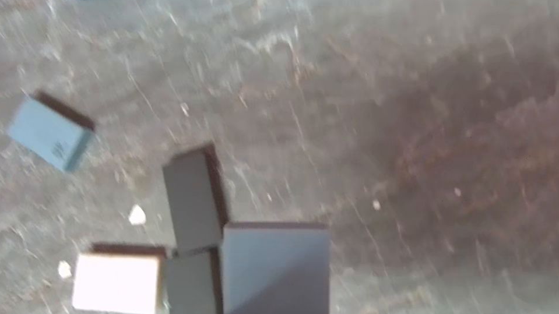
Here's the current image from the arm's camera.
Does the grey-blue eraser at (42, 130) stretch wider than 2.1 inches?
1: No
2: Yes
1

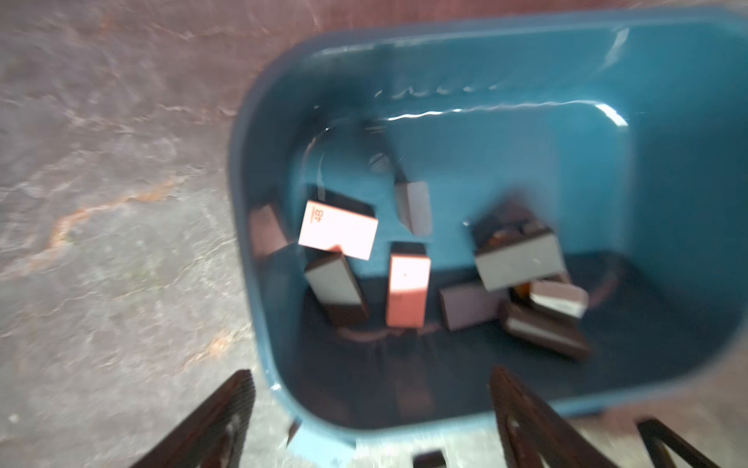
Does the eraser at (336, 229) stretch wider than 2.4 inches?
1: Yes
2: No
2

